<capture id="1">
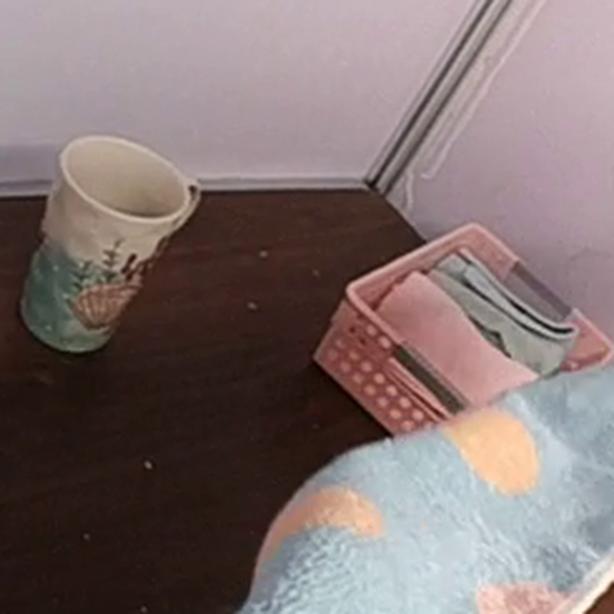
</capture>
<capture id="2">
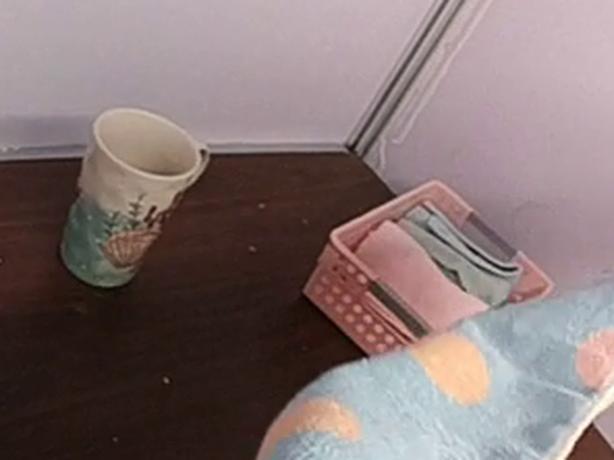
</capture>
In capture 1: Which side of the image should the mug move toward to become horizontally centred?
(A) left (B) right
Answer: (B)
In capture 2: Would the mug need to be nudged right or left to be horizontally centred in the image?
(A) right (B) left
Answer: (A)
